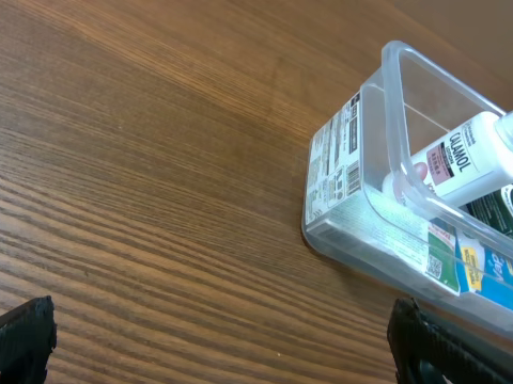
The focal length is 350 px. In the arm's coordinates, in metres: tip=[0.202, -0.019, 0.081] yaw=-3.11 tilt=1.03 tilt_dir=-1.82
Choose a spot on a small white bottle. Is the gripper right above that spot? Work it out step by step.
Small white bottle: pixel (471, 161)
Spot straight below the gripper: (139, 345)
Offset right in the image ≈ 0.191 m
Offset up in the image ≈ 0.115 m
Image right, in the arm's axes = (cos(yaw), sin(yaw)) = (cos(-3.11), sin(-3.11)) = (-1.000, -0.032)
Image up, in the arm's axes = (-sin(yaw), cos(yaw)) = (0.032, -1.000)
Move = offset right × image right + offset up × image up = 0.191 × (-1.000, -0.032) + 0.115 × (0.032, -1.000) = (-0.187, -0.121) m
New position = tip + move = (0.202, -0.019) + (-0.187, -0.121) = (0.015, -0.140) m
Length of the move = √((-0.187)² + (-0.121)²) = 0.223 m
Lined up (within 0.02 m)? 0.223 ≥ 0.02, so no
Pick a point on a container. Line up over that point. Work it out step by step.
Container: pixel (402, 243)
Spot straight below the gripper: (139, 345)
Offset right in the image ≈ 0.161 m
Offset up in the image ≈ 0.068 m
Image right, in the arm's axes = (cos(yaw), sin(yaw)) = (cos(-3.11), sin(-3.11)) = (-1.000, -0.032)
Image up, in the arm's axes = (-sin(yaw), cos(yaw)) = (0.032, -1.000)
Move = offset right × image right + offset up × image up = 0.161 × (-1.000, -0.032) + 0.068 × (0.032, -1.000) = (-0.159, -0.073) m
New position = tip + move = (0.202, -0.019) + (-0.159, -0.073) = (0.043, -0.092) m
Length of the move = √((-0.159)² + (-0.073)²) = 0.175 m
Lined up to begin with (within 0.02 m)? 0.175 ≥ 0.02, so no
